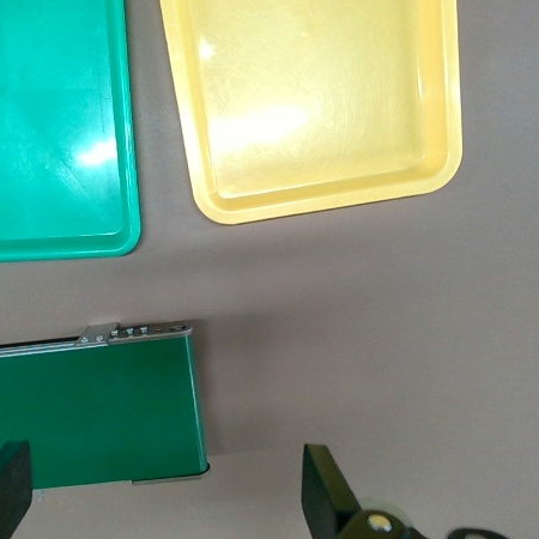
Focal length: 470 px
Do you need to move left to be aligned with the green tray at pixel (0, 94)? Answer: Yes
What is the current distance between the fingertips and the yellow tray at pixel (320, 104)? [centimetres] Answer: 40.9 centimeters
What forward advance puts the fingertips level with the green tray at pixel (0, 94)? [centimetres] Answer: 33.5 centimeters
For the gripper to line up with the green tray at pixel (0, 94), what vertical move in the tool frame is needed? [centimetres] Answer: 22.0 centimeters up
